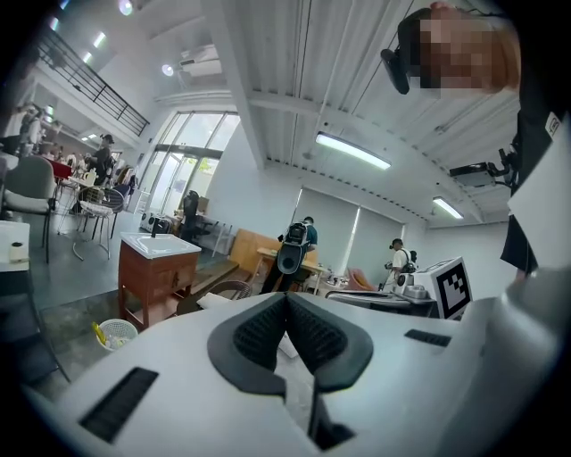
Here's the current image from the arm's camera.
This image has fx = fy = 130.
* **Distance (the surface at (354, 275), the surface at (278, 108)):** 362 centimetres
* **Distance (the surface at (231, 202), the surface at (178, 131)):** 424 centimetres
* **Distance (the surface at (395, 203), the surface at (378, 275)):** 227 centimetres
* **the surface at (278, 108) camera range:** 153 centimetres
